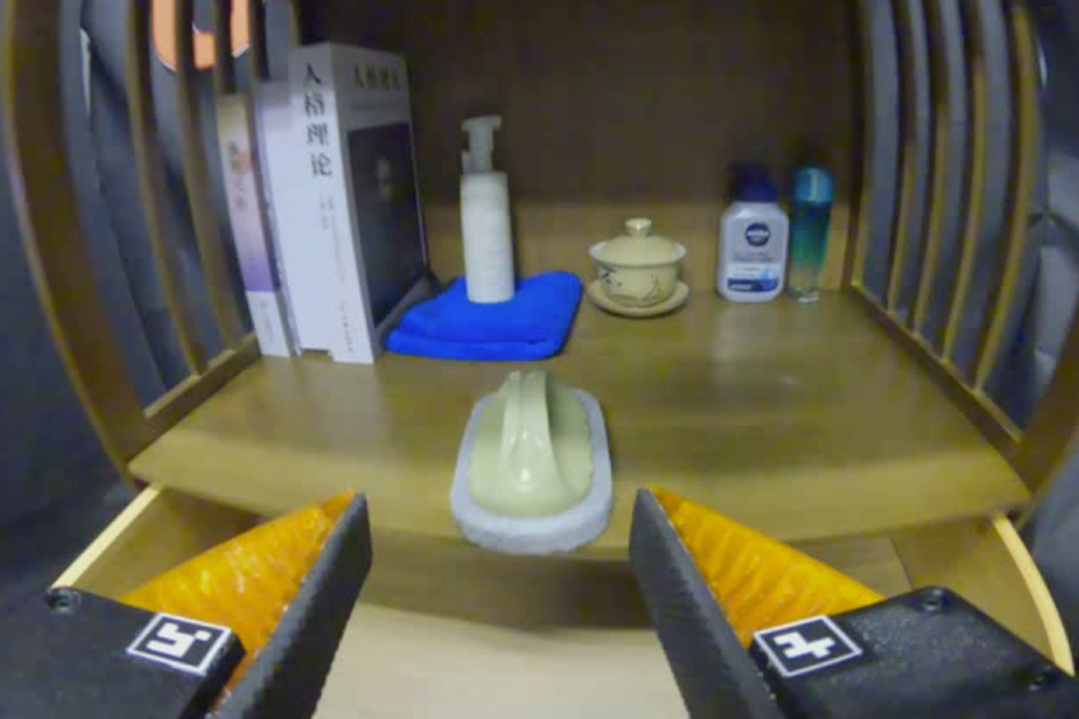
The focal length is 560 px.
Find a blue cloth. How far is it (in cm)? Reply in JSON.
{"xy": [484, 323], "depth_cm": 43.2}
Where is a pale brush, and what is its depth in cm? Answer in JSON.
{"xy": [531, 465], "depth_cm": 22.3}
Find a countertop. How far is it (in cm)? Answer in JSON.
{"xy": [776, 412], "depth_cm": 30.8}
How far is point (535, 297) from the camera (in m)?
0.487
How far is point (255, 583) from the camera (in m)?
0.090
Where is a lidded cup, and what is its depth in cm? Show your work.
Position in the image: (636, 267)
Edges: (593, 264), (683, 272)
Span in pixels = sqrt((683 - 593)^2 + (272 - 264)^2) = 90 px
Actual span ≈ 7.6 cm
Distance = focal length * actual span / span in pixels = 560 * 7.6 / 90 = 47.3 cm
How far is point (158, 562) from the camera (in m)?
0.251
